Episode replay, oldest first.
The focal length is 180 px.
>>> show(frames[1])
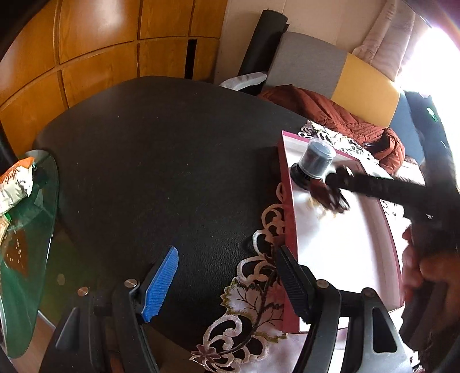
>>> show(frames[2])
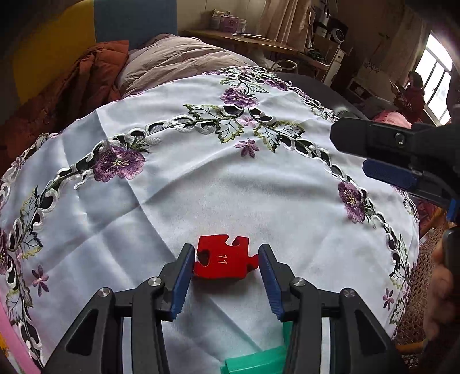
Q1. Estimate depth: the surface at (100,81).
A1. about 289mm

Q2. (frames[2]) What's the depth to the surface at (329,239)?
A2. about 157mm

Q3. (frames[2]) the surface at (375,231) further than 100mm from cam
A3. yes

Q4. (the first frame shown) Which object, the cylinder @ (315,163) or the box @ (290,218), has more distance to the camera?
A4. the cylinder

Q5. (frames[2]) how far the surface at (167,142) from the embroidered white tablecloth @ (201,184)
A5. about 70mm

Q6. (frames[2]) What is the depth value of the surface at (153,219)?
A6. about 140mm

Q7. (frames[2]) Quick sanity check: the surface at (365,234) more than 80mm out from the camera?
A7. yes

